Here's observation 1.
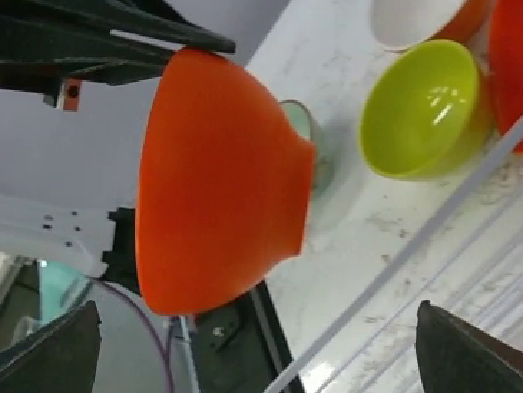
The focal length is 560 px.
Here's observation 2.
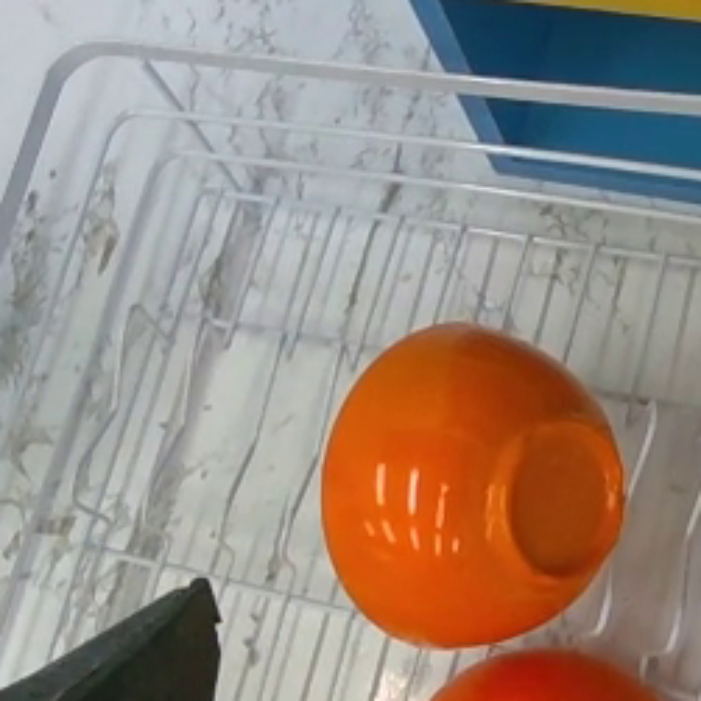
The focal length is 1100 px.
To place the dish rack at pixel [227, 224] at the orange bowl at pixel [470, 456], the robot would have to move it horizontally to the right in the image.
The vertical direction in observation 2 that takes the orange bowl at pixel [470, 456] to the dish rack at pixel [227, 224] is up.
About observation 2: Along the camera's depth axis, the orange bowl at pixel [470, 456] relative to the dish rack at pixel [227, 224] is closer.
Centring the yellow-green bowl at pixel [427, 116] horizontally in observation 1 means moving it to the left.
